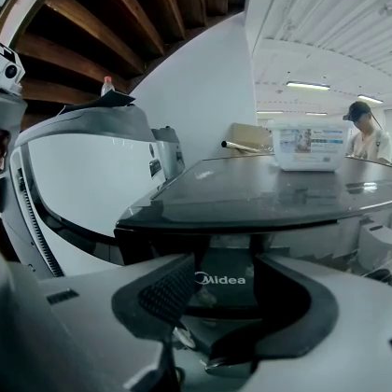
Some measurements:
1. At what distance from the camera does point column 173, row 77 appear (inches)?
47.4 in
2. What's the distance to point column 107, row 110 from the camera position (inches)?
13.4 in
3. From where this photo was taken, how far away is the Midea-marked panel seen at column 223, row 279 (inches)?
4.7 in
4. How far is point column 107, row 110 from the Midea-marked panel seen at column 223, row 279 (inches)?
18.9 in
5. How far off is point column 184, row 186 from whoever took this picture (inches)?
8.9 in
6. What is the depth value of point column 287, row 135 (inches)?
8.0 in
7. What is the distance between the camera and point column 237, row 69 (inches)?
43.7 in
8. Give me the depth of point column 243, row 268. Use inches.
4.4 in
